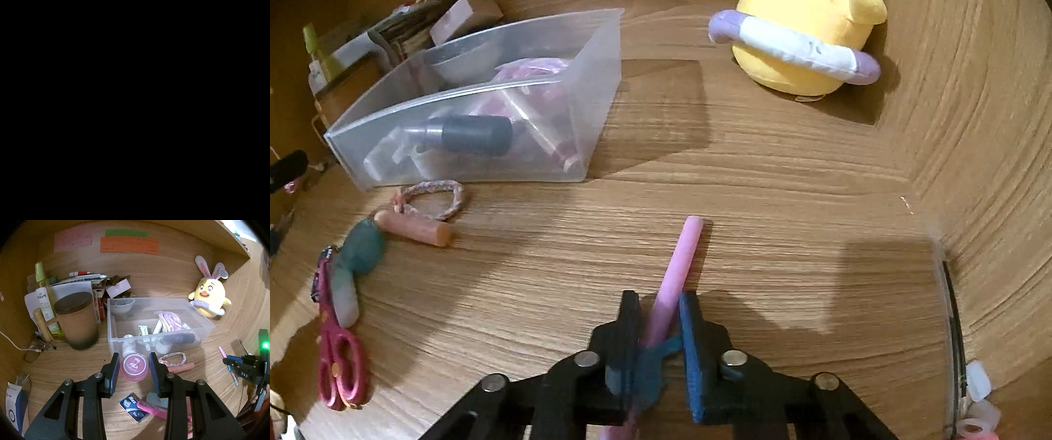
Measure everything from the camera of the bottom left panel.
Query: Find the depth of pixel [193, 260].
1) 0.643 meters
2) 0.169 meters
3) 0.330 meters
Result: 3
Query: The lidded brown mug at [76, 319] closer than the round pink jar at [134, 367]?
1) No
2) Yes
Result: 1
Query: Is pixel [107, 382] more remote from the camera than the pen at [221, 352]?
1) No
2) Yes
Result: 1
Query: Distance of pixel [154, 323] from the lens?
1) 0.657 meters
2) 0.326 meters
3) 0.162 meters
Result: 2
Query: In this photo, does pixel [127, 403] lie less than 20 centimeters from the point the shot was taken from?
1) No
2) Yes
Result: 2
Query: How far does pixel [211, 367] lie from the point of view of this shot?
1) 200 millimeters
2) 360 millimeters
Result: 1
